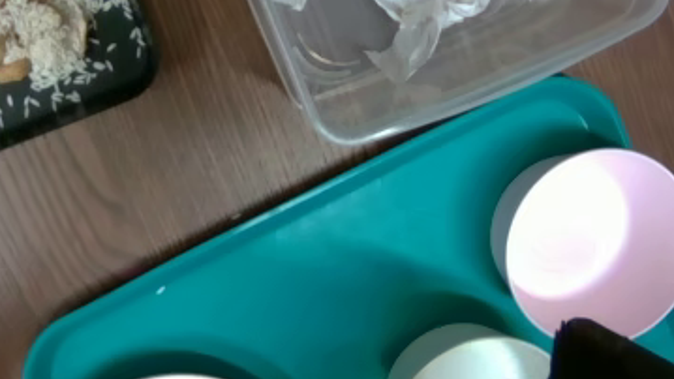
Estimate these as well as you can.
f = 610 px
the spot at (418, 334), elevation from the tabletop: 0.0 centimeters
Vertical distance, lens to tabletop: 37.4 centimeters
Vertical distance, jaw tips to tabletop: 28.4 centimeters
